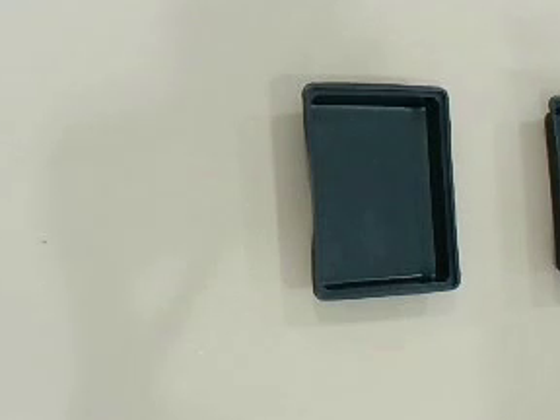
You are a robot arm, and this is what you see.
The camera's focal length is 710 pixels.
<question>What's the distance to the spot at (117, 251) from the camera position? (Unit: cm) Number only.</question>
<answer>58.8</answer>
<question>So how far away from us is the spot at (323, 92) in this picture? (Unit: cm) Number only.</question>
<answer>61.1</answer>
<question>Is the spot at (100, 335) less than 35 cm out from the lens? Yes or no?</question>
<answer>no</answer>
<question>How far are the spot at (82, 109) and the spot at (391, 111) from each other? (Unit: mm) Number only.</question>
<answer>283</answer>
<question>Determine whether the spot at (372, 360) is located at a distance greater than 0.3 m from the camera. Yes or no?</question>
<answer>yes</answer>
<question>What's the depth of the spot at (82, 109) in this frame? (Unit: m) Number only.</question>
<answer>0.592</answer>
